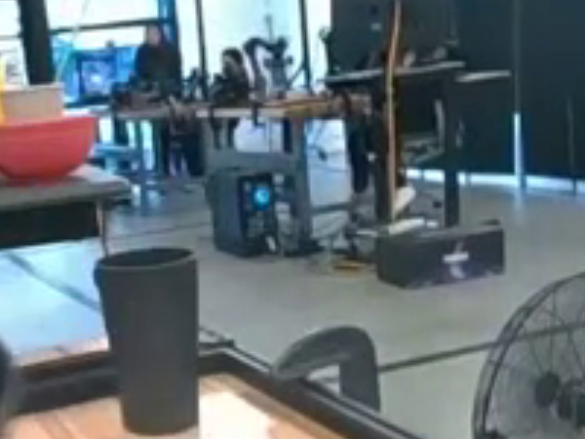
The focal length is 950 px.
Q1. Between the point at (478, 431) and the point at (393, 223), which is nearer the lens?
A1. the point at (478, 431)

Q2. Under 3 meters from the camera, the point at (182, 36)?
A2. no

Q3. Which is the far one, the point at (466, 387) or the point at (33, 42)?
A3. the point at (466, 387)

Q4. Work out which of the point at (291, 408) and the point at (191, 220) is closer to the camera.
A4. the point at (291, 408)

